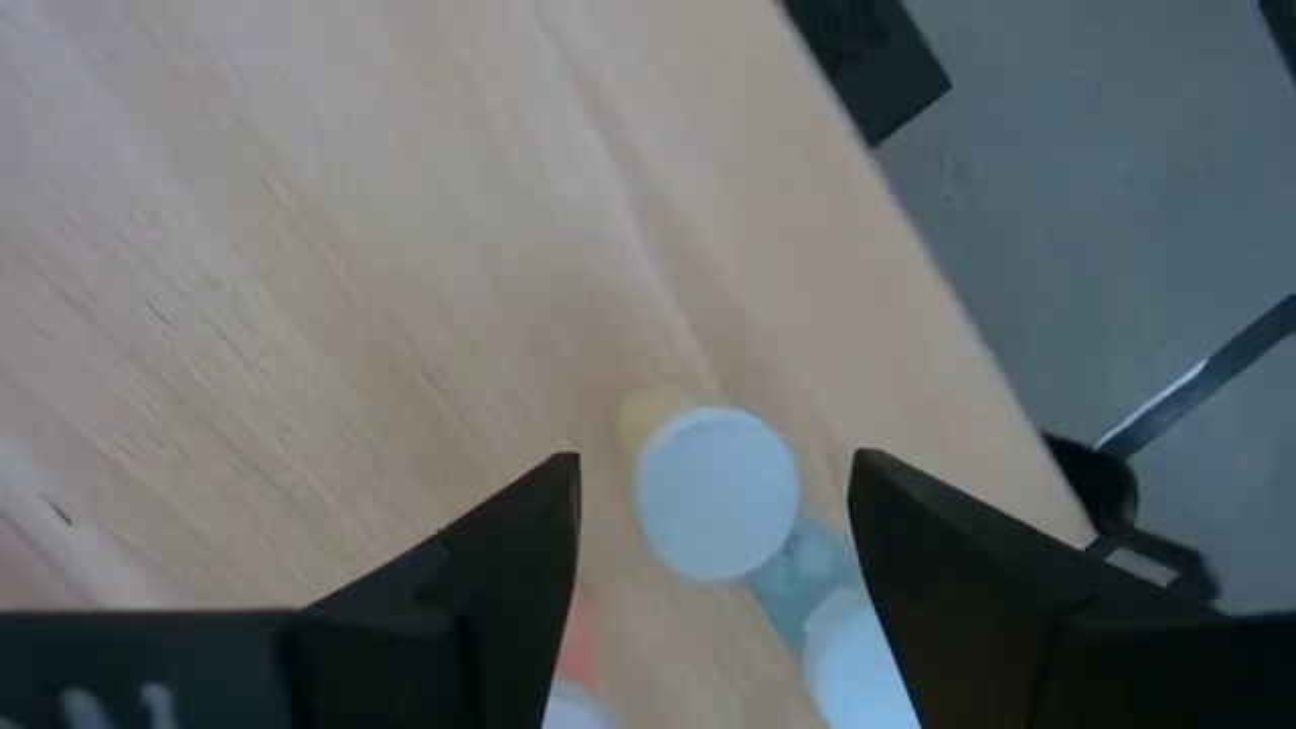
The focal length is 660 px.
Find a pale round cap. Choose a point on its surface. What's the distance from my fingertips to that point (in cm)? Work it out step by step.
Where the fingertips would meet: at (717, 483), depth ≈ 10.9 cm
Pale round cap: at (717, 493), depth ≈ 12.8 cm
Forward = object depth - fingertip depth = 12.8 - 10.9 = 1.9 cm
Right of the fingertips ≈ 0.2 cm
Down from the fingertips ≈ 0.5 cm
Distance = √(forward² + right² + down²) = √(1.9² + 0.2² + 0.5²) = 2.0 cm
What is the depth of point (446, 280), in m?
0.162
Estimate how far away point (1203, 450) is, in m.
1.114
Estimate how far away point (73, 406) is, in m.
0.149
